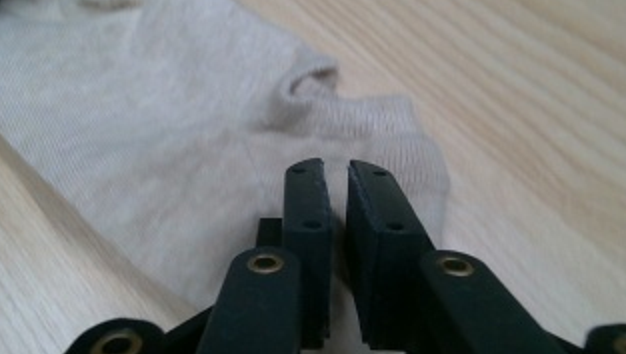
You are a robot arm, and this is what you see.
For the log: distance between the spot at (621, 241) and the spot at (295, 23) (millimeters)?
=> 120 millimeters
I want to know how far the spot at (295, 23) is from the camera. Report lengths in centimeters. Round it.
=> 15 centimeters
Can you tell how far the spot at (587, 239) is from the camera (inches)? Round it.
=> 5 inches
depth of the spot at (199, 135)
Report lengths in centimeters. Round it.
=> 11 centimeters
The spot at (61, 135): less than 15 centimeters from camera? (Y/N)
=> Y
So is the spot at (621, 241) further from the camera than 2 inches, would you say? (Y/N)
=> Y
